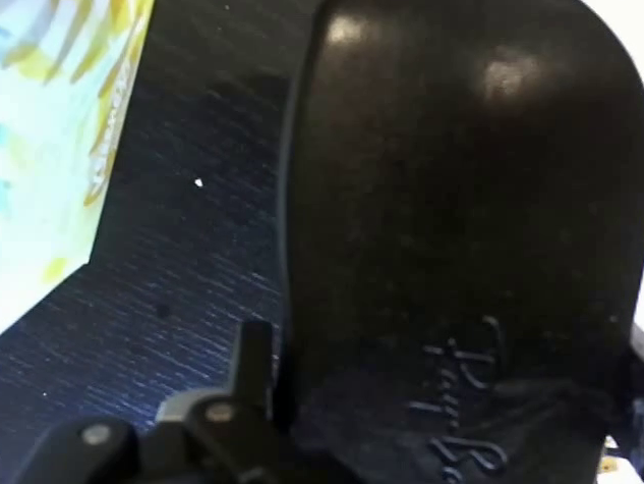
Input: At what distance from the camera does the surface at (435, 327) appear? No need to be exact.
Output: 139 millimetres
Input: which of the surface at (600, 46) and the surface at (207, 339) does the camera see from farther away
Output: The surface at (207, 339)
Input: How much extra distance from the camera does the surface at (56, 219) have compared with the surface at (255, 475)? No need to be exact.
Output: 130 millimetres
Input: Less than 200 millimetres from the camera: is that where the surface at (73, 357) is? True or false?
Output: False
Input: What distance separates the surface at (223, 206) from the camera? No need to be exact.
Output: 280 millimetres
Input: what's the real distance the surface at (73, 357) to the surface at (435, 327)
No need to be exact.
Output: 202 millimetres
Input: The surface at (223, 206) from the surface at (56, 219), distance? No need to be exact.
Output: 70 millimetres
